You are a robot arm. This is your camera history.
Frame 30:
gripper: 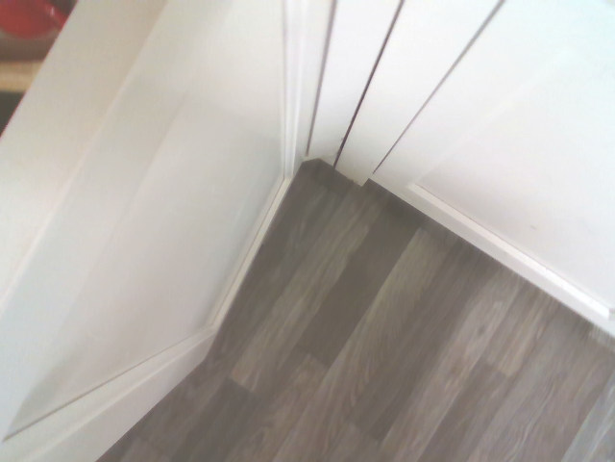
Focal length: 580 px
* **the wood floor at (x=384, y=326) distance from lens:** 36 in
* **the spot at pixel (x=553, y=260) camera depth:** 30 in
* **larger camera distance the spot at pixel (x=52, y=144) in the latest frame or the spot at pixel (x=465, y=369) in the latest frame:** the spot at pixel (x=465, y=369) in the latest frame
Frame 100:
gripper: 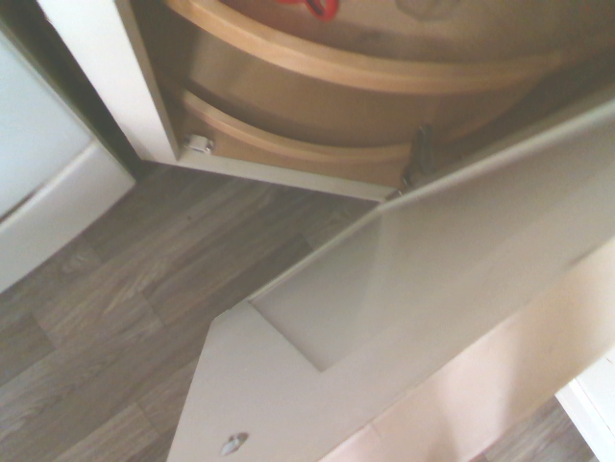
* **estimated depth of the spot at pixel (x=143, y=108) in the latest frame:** 22 in
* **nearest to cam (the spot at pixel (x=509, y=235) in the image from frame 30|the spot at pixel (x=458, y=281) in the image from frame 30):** the spot at pixel (x=509, y=235) in the image from frame 30
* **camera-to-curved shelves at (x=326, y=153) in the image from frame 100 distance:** 30 in
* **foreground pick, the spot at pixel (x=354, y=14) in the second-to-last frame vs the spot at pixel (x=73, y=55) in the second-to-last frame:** the spot at pixel (x=73, y=55) in the second-to-last frame
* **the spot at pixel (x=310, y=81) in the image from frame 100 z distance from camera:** 31 in
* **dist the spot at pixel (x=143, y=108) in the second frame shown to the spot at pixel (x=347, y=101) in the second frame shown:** 13 in
